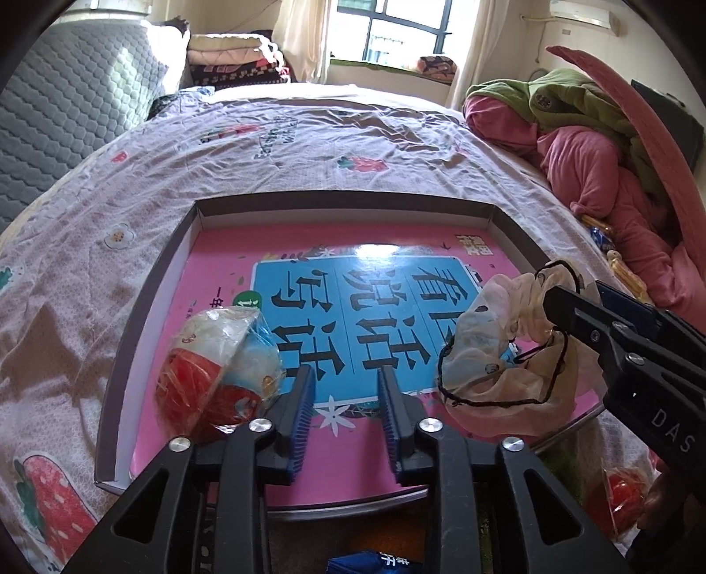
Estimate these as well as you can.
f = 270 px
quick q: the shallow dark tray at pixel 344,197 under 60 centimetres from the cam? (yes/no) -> yes
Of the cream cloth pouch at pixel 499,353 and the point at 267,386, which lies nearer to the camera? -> The point at 267,386, by the look of it.
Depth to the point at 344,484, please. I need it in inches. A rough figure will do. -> Roughly 4 inches from the viewpoint.
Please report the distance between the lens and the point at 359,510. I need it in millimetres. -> Roughly 71 millimetres from the viewpoint.
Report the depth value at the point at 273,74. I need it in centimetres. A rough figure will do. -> It's roughly 118 centimetres from the lens.
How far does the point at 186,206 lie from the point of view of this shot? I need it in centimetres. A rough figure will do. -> That's 23 centimetres.
